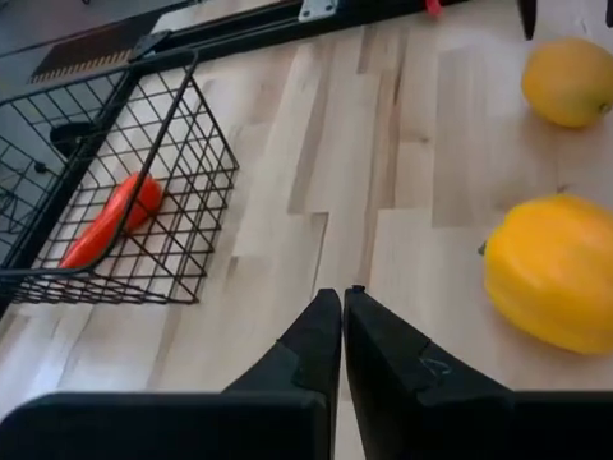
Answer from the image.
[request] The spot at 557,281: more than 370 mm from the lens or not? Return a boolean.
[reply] False
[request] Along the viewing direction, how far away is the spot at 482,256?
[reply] Roughly 295 mm
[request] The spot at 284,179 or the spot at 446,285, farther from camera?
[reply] The spot at 284,179
